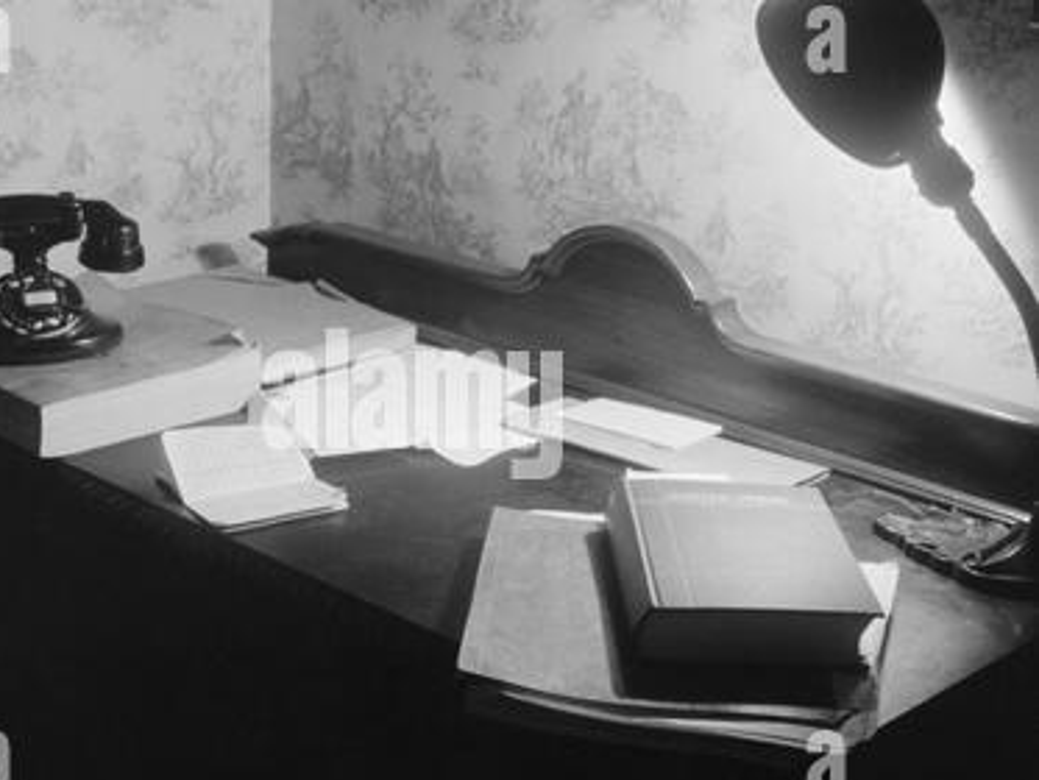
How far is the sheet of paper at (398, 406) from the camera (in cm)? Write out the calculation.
Edges: (261, 394), (528, 411)
Physical size ≈ 23.8 cm
Apparent size = √((528 - 261)² + (411 - 394)²) = 268 px
Focal length ≈ 1420 px
Distance from the camera = focal length · physical size / apparent size = 1420 · 23.8 / 268 = 126.1 cm
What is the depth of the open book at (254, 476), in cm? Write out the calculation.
Edges: (160, 437), (348, 505)
Physical size ≈ 15.4 cm
Apparent size = √((348 - 160)² + (505 - 437)²) = 200 px
Distance from the camera = focal length · physical size / apparent size = 1420 · 15.4 / 200 = 109.3 cm
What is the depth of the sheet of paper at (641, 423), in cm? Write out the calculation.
Edges: (564, 418), (721, 429)
Physical size ≈ 13.7 cm
Apparent size = √((721 - 564)² + (429 - 418)²) = 157 px
Distance from the camera = focal length · physical size / apparent size = 1420 · 13.7 / 157 = 123.9 cm
